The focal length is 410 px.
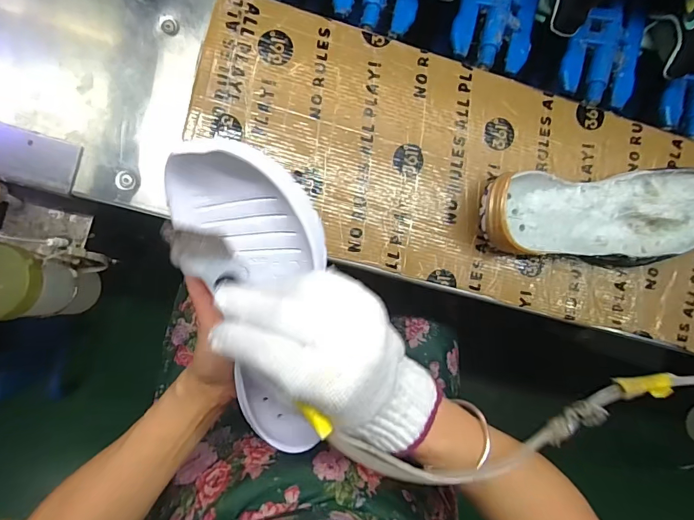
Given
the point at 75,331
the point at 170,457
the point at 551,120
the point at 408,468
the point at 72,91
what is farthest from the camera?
the point at 75,331

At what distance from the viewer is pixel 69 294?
1.507 feet

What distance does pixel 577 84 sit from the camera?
0.49 metres

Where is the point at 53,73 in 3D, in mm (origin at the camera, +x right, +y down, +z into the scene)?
(-272, -174, 381)

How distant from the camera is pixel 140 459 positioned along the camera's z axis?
33.1cm

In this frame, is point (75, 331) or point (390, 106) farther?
point (75, 331)

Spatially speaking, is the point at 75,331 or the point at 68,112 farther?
the point at 75,331

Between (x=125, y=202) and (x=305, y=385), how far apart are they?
0.29 metres

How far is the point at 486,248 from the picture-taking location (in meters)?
0.43

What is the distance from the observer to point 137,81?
39.0 cm

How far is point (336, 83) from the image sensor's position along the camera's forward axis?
0.41 metres

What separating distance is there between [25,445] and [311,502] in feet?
3.03

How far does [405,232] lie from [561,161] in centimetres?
19.0

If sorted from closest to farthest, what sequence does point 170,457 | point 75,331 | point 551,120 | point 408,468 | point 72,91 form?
point 408,468, point 170,457, point 72,91, point 551,120, point 75,331

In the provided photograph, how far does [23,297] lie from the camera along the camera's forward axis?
15.60 inches

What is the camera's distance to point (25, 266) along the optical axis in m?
0.39

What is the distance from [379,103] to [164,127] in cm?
21.1

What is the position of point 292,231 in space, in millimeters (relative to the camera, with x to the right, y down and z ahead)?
(-38, -20, 289)

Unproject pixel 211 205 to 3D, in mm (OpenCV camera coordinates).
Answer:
(-94, -38, 283)

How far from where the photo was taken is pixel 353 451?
23.2 centimetres

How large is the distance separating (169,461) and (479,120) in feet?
1.43

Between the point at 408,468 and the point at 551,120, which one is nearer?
the point at 408,468

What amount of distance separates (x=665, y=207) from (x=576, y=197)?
8.2cm
